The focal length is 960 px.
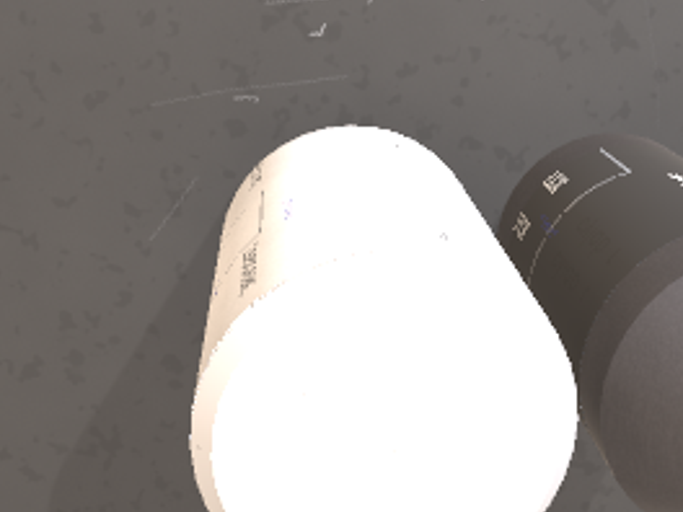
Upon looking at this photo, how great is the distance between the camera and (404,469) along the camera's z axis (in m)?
0.18

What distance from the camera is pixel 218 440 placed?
0.18m

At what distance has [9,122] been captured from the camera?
0.27 meters

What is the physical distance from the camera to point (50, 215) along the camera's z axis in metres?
0.28

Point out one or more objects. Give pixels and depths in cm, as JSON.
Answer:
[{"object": "can", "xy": [373, 376], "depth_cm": 17.8}]

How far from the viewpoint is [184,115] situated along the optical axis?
26.9 cm

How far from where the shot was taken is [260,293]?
178 millimetres

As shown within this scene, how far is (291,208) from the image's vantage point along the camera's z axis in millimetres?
213
